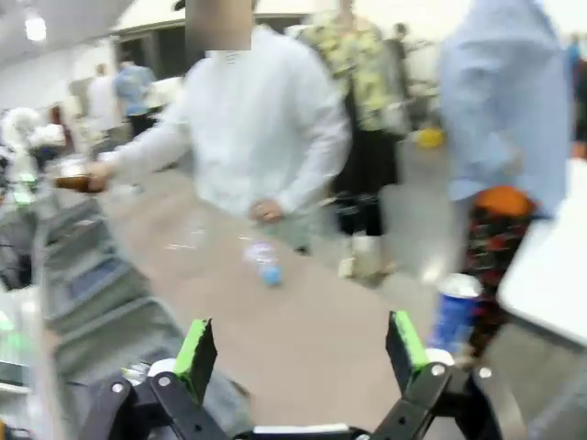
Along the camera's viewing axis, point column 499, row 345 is 1.34 m out.
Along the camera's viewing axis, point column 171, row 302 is 0.62 m out.
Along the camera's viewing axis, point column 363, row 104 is 1.50 m out.
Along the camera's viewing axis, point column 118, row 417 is 0.08 m out.
